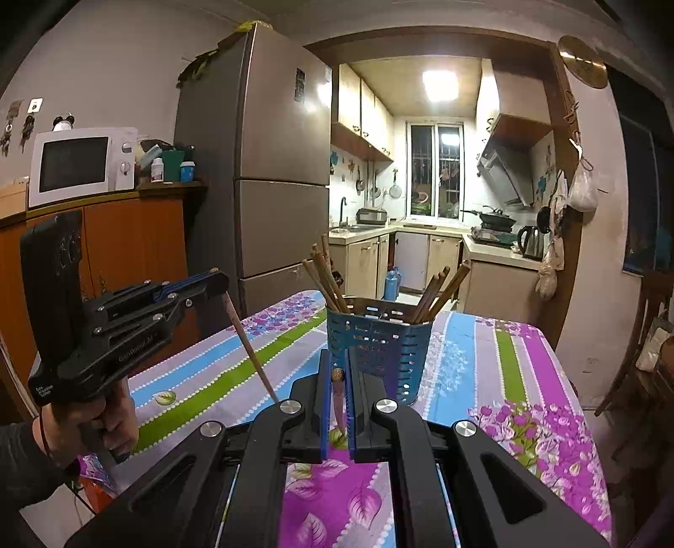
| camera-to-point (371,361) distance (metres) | 0.34 |
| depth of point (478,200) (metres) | 2.77 |
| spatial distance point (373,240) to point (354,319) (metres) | 1.89 |
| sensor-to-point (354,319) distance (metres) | 0.33 |
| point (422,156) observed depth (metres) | 3.01 |
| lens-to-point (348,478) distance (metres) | 0.23 |
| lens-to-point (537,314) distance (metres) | 1.24 |
